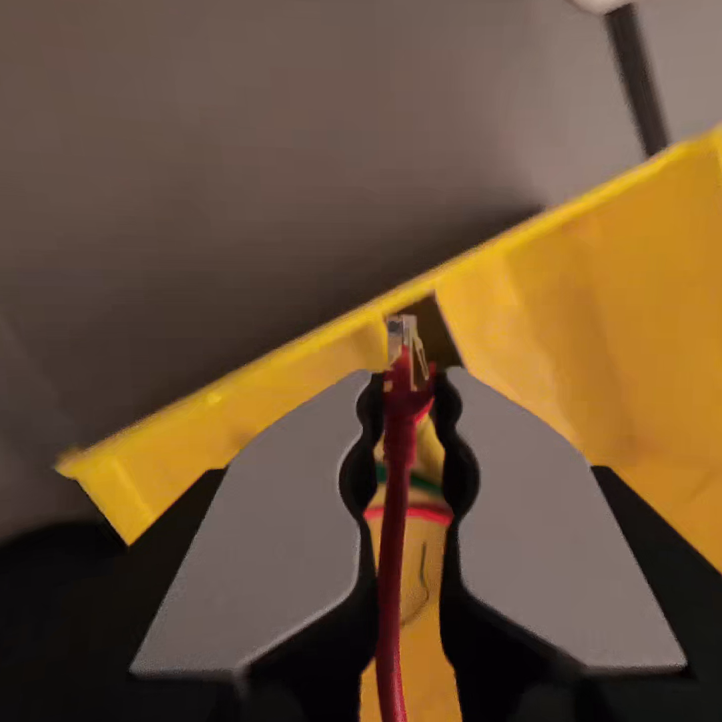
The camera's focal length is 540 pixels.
Where along the depth axis is the surface at (608, 581), counting from the camera?

0.069 m

Tell me the distance from the viewpoint to the surface at (402, 633).

0.311 m

What's the camera depth reading for the surface at (261, 295)?

0.279 m

Is it the case that the surface at (686, 117) lies farther from the camera than the surface at (320, 373)? Write 1 for yes and 0 for no.

1

What is the depth value of the surface at (327, 162)?

0.285 m

Say the depth of the surface at (198, 70).

0.265 m

